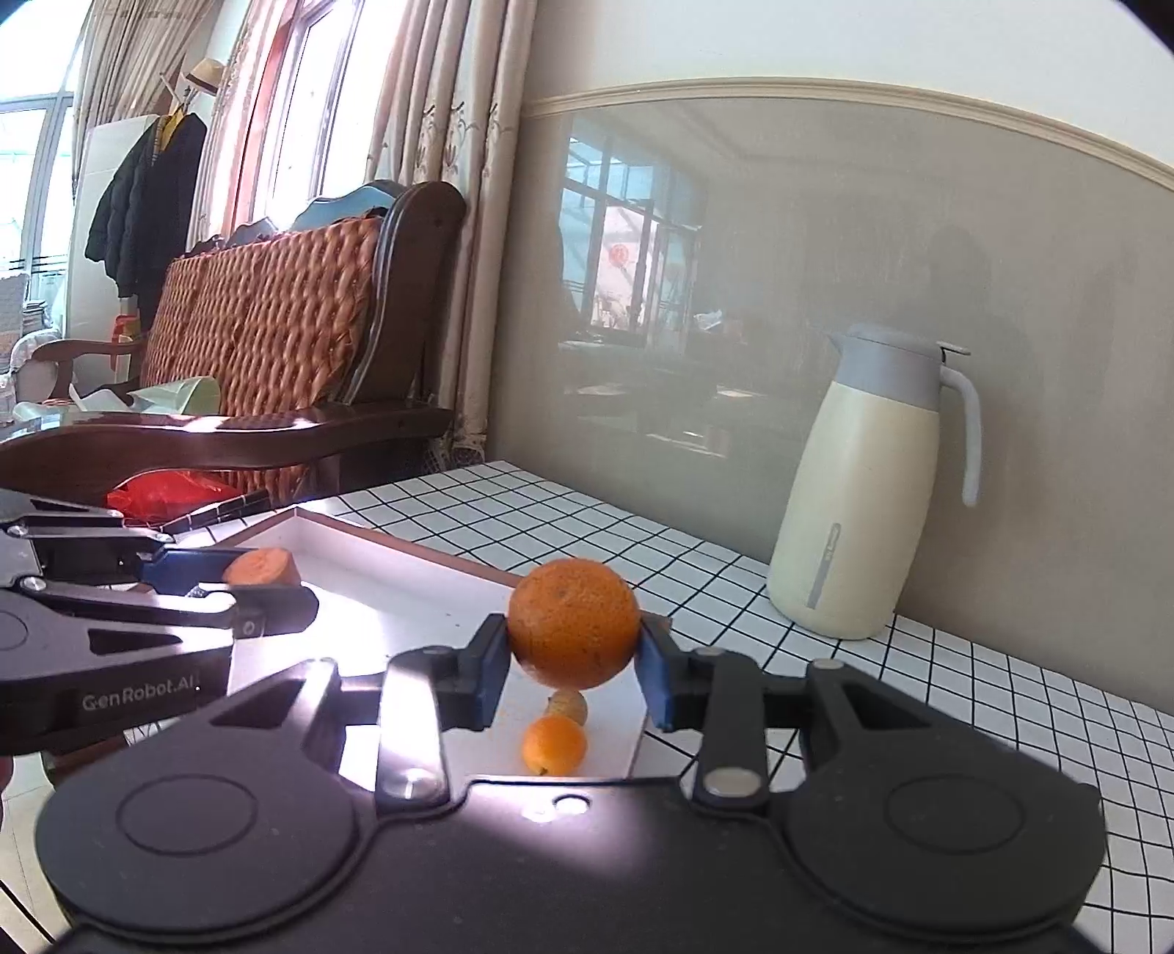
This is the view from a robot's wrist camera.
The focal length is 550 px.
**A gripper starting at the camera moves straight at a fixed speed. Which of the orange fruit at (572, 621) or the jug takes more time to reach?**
The jug

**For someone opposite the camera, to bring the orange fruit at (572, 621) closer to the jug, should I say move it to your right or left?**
Left

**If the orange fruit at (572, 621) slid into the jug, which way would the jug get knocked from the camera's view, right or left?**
Right

